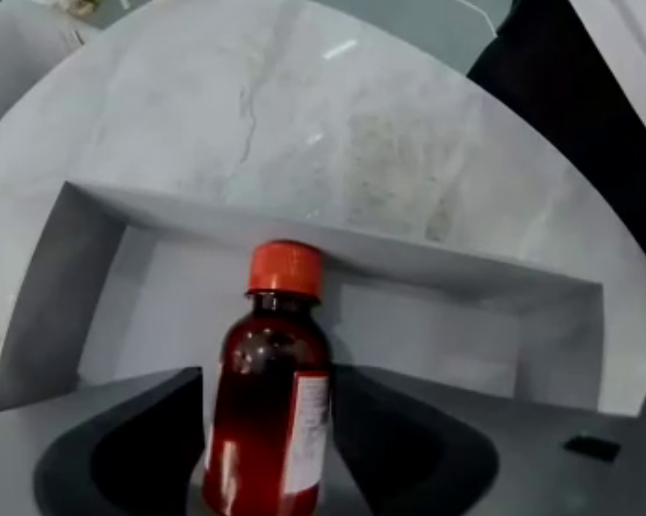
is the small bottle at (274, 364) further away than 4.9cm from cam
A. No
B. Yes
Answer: B
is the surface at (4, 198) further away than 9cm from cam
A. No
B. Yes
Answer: B
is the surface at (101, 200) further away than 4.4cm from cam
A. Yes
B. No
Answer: A
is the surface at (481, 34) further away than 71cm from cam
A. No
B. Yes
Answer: B
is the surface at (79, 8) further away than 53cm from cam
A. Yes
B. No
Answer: A
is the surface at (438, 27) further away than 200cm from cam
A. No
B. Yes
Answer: A
